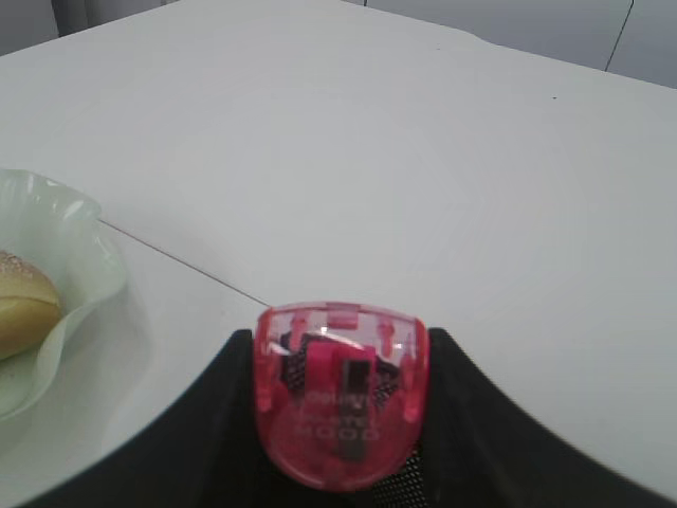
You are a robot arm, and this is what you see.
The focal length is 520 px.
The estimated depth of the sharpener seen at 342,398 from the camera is 0.104 m.
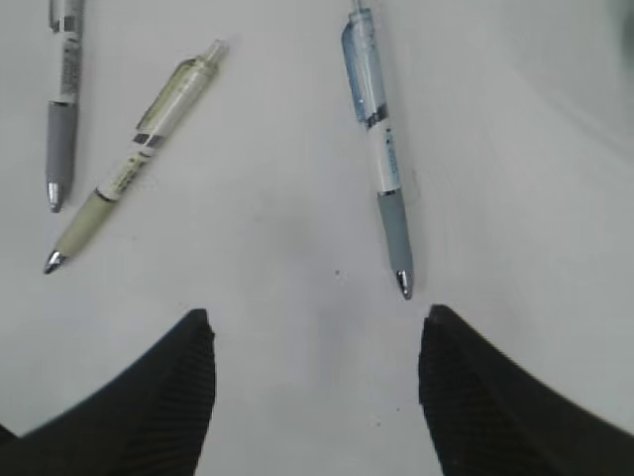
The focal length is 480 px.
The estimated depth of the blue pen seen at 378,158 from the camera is 0.232 m.
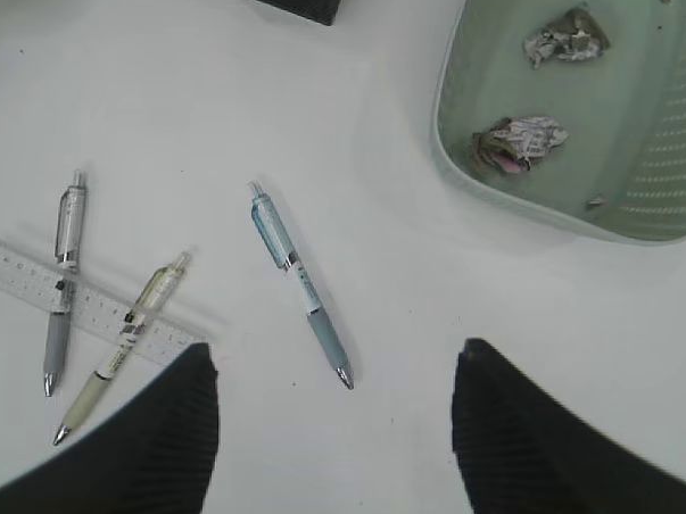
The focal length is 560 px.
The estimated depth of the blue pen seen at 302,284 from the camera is 0.364 m.
